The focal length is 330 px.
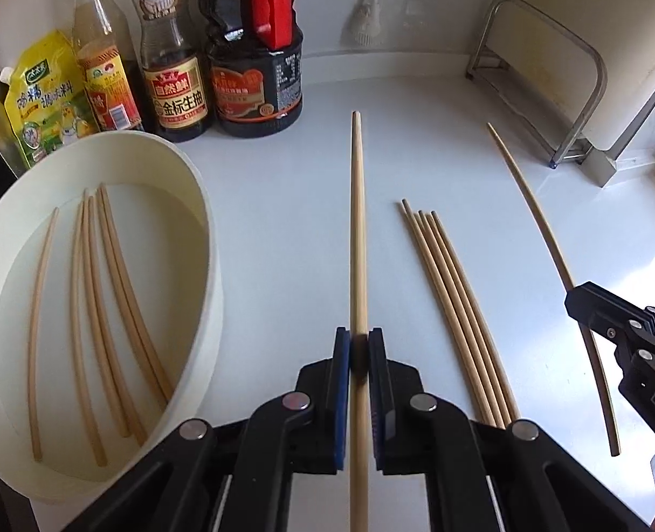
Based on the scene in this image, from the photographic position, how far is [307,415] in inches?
2.99

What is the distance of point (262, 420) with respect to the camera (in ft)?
0.23

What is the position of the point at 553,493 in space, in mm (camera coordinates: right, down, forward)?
(43, 46, 42)

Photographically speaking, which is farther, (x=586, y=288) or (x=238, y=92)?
(x=238, y=92)

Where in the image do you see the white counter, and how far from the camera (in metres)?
(279, 227), 0.281 metres

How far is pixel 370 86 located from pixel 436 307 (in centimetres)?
31.2

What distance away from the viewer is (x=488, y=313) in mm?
248

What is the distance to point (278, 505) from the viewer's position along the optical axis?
4.8 centimetres

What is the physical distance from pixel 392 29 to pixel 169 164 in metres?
0.33

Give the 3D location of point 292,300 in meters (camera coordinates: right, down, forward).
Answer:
(-0.026, 0.026, 0.250)

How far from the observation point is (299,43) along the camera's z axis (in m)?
0.27

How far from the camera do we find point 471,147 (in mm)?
344

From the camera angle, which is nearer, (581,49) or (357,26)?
(581,49)

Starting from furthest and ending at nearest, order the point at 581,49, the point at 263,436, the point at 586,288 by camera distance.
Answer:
the point at 581,49
the point at 586,288
the point at 263,436

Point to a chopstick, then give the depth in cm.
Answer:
(357, 216), 14.9 cm

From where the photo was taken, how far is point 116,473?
156 mm

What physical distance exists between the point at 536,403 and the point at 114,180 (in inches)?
16.70

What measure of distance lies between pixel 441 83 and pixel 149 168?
406 millimetres

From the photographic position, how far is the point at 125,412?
0.18m

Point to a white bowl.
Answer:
[198,227]
